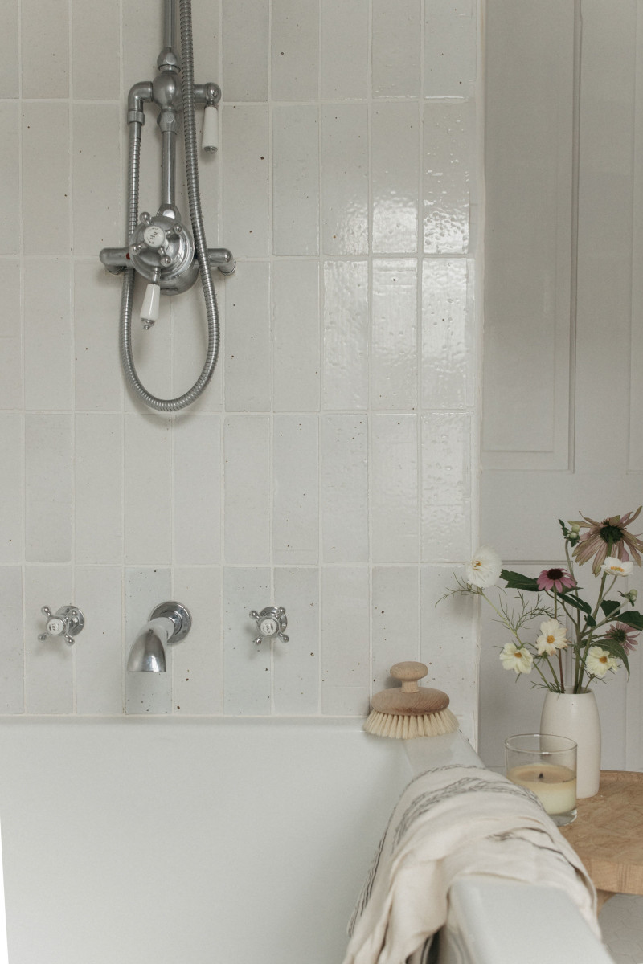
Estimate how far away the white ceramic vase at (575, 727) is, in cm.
108.6
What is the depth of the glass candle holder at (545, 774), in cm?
96.4
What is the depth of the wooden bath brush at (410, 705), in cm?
108.7
